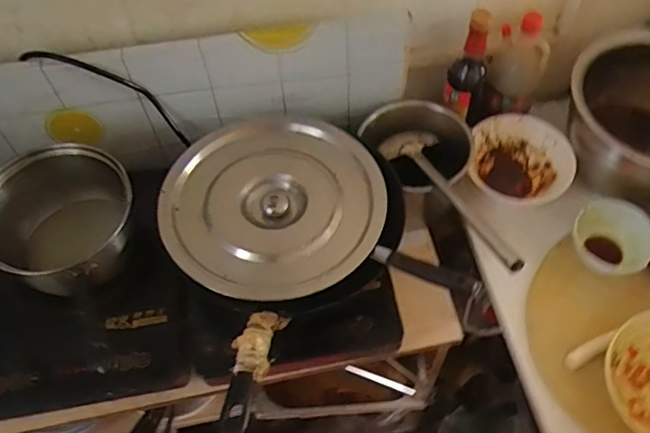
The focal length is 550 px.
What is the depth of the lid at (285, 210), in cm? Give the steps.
Edges: (156, 210), (387, 210)
Real span ≈ 30.7 cm
Span in pixels = 387 − 156 = 231 px
Depth = focal length × real span / span in pixels = 550 × 30.7 / 231 = 73.1 cm
